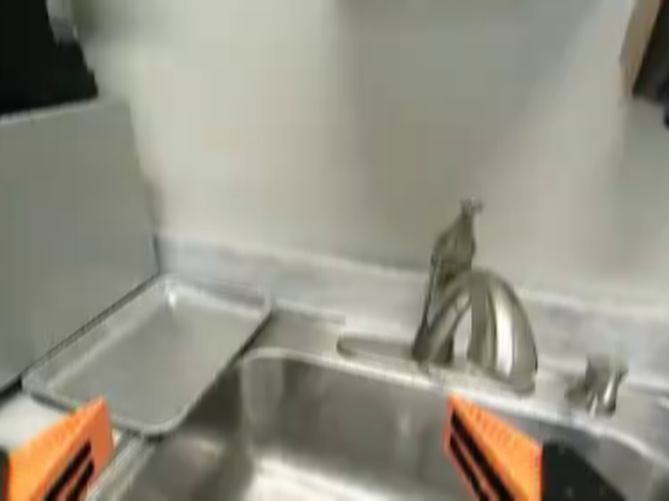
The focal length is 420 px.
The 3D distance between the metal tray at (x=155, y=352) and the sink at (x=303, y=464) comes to 0.291 meters.
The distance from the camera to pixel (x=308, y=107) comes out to 0.630 meters.
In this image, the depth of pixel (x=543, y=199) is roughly 0.600 meters.
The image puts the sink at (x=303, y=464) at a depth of 0.629 meters.
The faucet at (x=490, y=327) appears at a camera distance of 0.353 meters.
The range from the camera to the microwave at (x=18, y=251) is 0.465 meters.
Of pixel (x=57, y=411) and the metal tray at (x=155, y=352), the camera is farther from the metal tray at (x=155, y=352).
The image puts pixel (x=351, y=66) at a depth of 0.597 meters.
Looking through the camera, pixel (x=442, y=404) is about 0.559 meters away.
